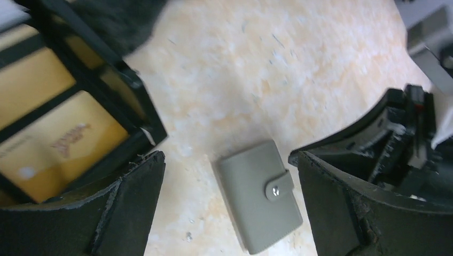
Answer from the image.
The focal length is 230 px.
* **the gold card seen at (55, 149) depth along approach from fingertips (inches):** 1.1
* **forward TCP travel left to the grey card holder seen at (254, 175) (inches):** 1.6
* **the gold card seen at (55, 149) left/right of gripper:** left
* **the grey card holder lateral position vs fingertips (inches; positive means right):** 1.0
